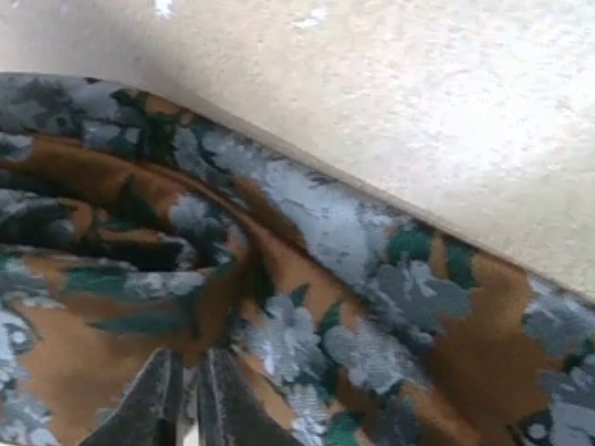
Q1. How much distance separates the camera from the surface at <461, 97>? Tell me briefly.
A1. Roughly 12.9 cm.

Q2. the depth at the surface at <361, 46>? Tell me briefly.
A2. It's 13.8 cm away.

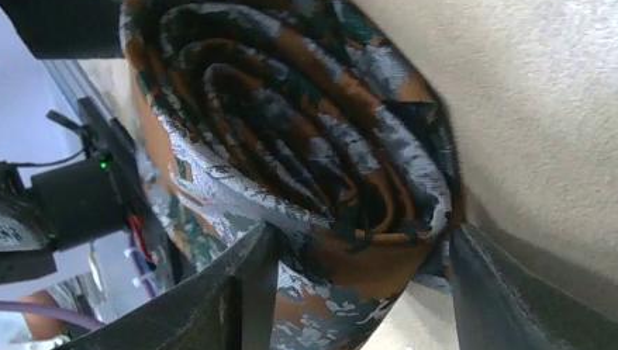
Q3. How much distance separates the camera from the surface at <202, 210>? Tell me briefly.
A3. Roughly 15.1 cm.

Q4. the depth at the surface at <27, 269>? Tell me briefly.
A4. It's 43.7 cm away.

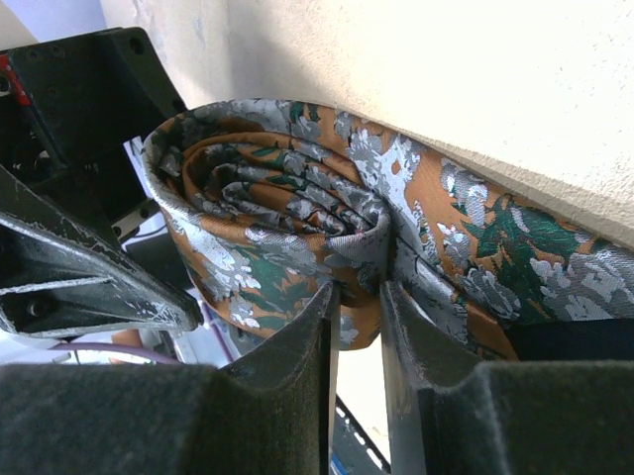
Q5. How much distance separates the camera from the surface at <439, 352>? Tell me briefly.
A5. Roughly 8.2 cm.

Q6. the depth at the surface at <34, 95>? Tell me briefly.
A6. It's 19.4 cm away.

